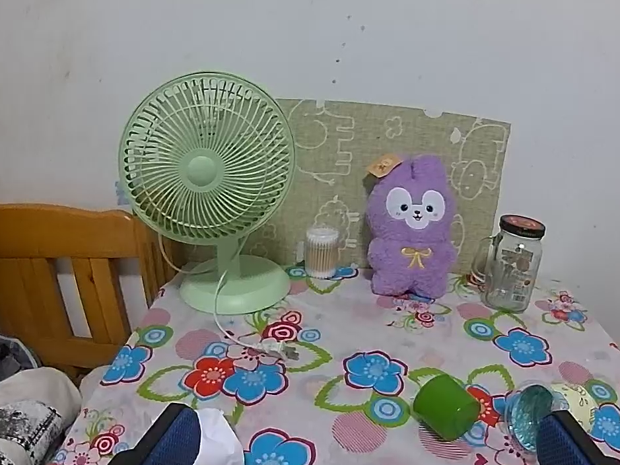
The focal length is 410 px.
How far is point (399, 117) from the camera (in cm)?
60.9
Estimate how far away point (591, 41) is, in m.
0.546
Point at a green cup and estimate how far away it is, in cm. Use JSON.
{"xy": [446, 409], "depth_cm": 35.8}
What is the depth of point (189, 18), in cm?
49.6
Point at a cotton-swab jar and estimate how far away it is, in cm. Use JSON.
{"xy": [323, 253], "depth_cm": 65.7}
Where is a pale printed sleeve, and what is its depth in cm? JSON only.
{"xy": [579, 403], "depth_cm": 34.0}
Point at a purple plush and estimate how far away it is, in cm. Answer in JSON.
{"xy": [412, 226], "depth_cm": 59.6}
